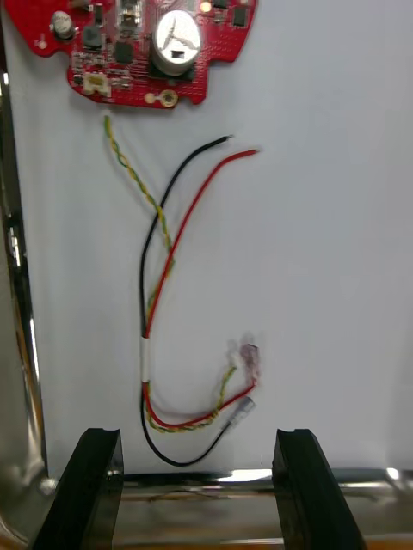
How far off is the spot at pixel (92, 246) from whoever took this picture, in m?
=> Its depth is about 0.15 meters.
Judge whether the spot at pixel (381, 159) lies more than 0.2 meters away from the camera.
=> No
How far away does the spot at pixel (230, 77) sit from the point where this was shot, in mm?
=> Roughly 133 millimeters.
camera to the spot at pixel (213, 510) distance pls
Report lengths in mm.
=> About 183 millimeters from the camera.
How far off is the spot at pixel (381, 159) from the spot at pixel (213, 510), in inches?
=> 8 inches
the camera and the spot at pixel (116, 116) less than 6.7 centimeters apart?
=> No
